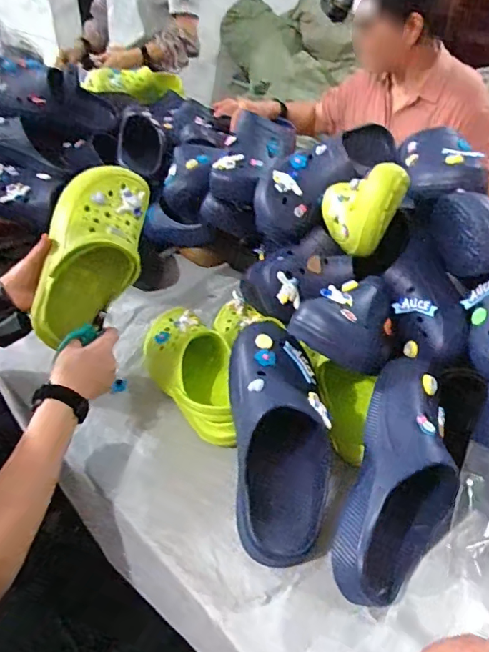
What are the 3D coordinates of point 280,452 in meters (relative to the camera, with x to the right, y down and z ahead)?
(0.044, 0.149, 0.564)

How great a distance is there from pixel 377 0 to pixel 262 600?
50.55 inches

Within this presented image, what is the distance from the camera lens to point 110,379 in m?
0.69

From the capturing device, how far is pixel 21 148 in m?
1.16

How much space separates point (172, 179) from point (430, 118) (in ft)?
2.42

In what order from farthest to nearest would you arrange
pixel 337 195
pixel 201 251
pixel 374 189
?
1. pixel 201 251
2. pixel 337 195
3. pixel 374 189

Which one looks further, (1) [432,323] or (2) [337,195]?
(2) [337,195]

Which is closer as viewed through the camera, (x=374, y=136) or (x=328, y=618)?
(x=328, y=618)

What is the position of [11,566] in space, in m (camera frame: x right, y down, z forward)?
(-0.238, 0.248, 0.510)

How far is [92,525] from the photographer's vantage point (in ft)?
2.22

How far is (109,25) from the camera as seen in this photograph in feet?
6.27

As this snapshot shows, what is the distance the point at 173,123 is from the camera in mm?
1537

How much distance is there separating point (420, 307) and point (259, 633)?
0.47 meters

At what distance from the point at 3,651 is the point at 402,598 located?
530mm

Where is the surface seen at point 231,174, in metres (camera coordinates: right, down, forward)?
(-0.021, -0.287, 0.968)

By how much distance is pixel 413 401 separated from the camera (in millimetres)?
587

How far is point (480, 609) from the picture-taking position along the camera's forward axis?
0.41m

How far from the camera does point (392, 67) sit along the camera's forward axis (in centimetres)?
129.8

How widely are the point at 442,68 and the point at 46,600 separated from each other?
4.730 feet

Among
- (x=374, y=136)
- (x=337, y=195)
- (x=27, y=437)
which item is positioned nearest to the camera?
(x=27, y=437)

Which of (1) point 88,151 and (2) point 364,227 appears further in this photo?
(1) point 88,151

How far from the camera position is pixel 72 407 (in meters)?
0.63

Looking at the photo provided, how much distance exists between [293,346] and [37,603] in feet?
1.66
